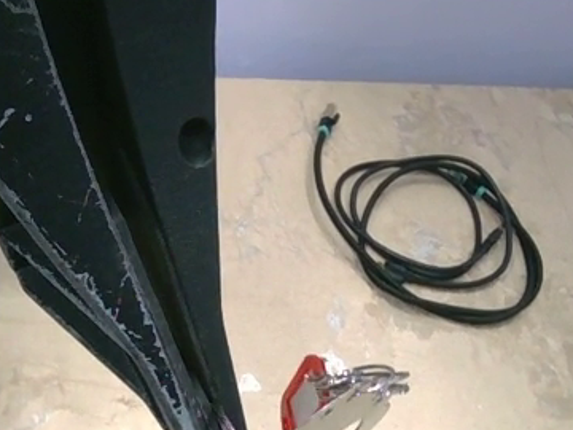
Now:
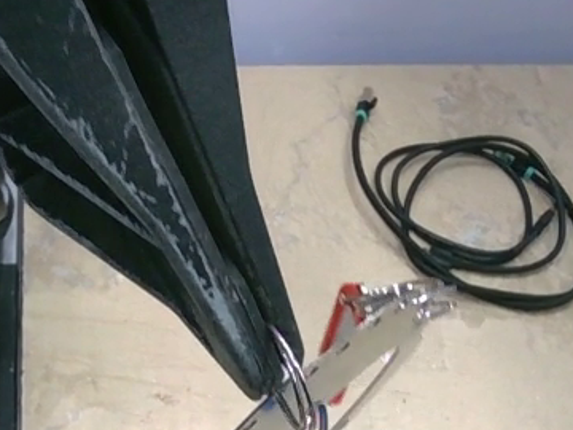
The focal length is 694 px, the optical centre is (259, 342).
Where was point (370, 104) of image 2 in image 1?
[332, 120]
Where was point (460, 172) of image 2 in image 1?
[416, 189]
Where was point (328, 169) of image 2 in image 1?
[291, 183]
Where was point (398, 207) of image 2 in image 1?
[356, 222]
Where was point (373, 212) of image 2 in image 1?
[332, 226]
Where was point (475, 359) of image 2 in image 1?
[423, 369]
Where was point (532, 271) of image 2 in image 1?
[479, 286]
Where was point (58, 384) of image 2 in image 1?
[25, 387]
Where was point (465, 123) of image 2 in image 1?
[422, 141]
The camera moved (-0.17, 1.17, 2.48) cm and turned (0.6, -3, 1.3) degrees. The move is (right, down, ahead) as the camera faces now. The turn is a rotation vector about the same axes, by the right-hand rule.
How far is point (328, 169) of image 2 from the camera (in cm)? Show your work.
In image 1: (291, 183)
Lens distortion: small
Without the rotation = (291, 183) rotated by (-0.6, 3, -1.3) degrees = (324, 189)
Shift in y = 189 - 169 = 20 px
Pixels from centre = 189 - 342 = -153 px
Depth = (focal length * move down - pixels from centre * move ahead) / shift = (694 * 1.17 - (-153) * 2.48) / 20 = (811.98 - (-379.44)) / 20 = 1191.42 / 20 = 59.6 cm
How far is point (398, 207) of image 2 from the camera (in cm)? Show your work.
In image 1: (356, 222)
Lens distortion: small
Without the rotation = (356, 222) rotated by (-0.6, 3, -1.3) degrees = (390, 226)
Shift in y = 226 - 207 = 19 px
Pixels from centre = 226 - 342 = -116 px
Depth = (focal length * move down - pixels from centre * move ahead) / shift = (694 * 1.17 - (-116) * 2.48) / 19 = (811.98 - (-287.68)) / 19 = 1099.66 / 19 = 57.9 cm
